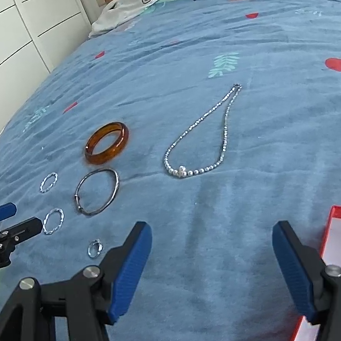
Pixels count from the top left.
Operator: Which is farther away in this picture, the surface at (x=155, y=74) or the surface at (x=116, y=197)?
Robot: The surface at (x=155, y=74)
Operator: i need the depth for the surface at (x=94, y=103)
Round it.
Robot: About 46 cm
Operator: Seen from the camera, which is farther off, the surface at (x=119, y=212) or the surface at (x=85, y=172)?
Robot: The surface at (x=85, y=172)
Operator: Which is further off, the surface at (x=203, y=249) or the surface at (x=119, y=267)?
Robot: The surface at (x=203, y=249)
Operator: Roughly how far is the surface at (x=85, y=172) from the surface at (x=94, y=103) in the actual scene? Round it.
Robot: About 21 cm
